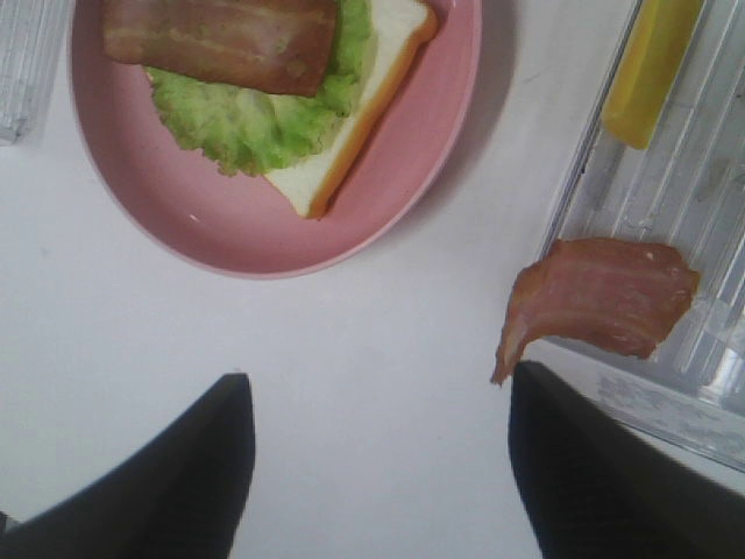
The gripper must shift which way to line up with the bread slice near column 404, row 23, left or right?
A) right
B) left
A)
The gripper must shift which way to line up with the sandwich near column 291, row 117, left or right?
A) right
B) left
B)
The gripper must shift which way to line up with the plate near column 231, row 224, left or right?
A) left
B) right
A)
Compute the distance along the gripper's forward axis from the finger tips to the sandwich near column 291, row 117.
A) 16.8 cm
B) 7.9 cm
A)
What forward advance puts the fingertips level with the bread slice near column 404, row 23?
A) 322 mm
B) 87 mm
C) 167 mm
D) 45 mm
C)
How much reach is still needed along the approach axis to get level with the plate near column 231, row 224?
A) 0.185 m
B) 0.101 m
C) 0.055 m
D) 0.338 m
A)
